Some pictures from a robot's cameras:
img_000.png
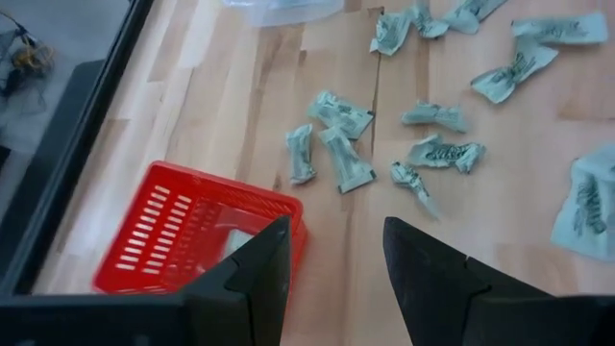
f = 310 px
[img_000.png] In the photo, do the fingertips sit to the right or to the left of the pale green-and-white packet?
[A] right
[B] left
B
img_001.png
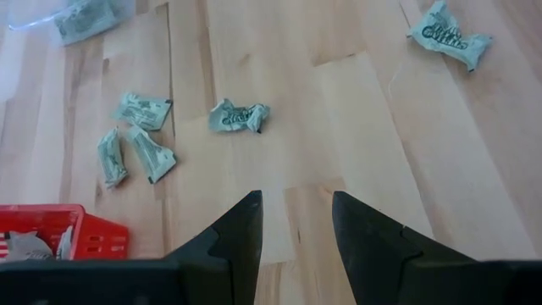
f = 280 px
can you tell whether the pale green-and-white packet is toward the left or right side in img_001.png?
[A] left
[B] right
A
